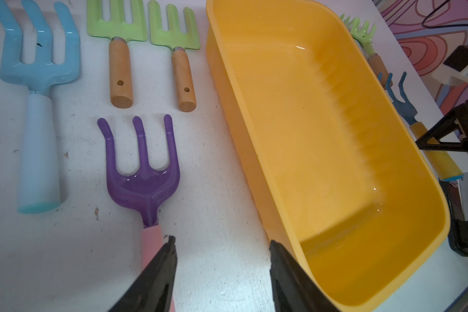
Operator: Please report the left/right offset of the hand rake at (40, 74) from the gripper. Use inches. A rough figure will do.
Robot: Left 7 inches.
Operator: To center the gripper's aim on the hand rake at (40, 74), which vertical direction in the camera picture?
Robot: Up.
Operator: How far must the fingertips go to be at the pink handle? Use inches. A rough figure will do.
Robot: Approximately 4 inches.
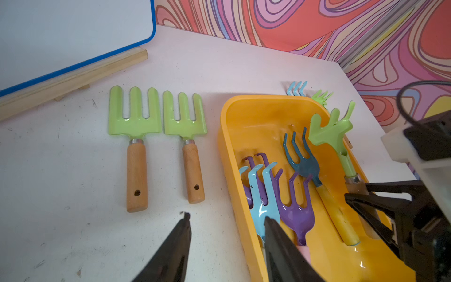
Operator: Please report the left/right offset of the green hand rake at (135, 126) from the gripper. Use inches. A rough figure will do.
Robot: Left 5 inches.
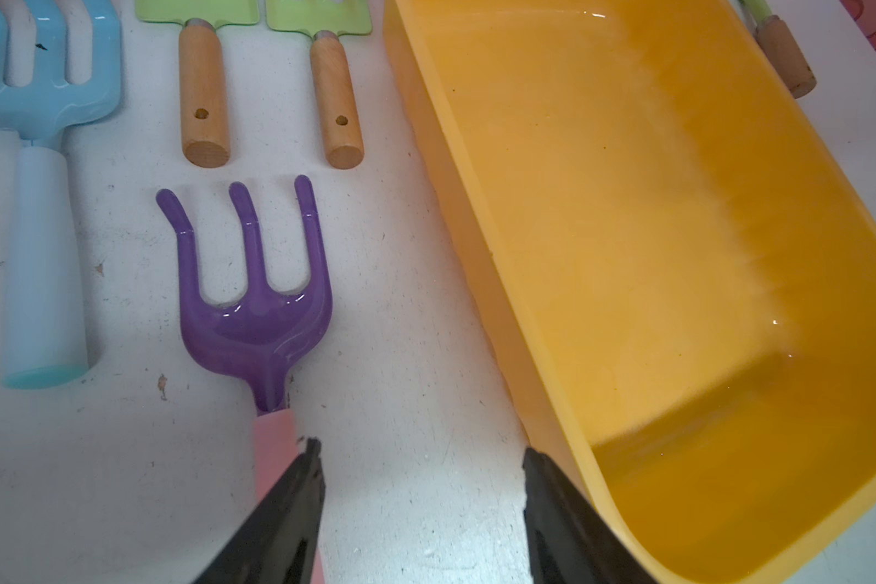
Operator: Please report the left/right offset of the hand rake at (46, 357) from the gripper. Use inches. A rough figure will do.
Robot: Left 6 inches.
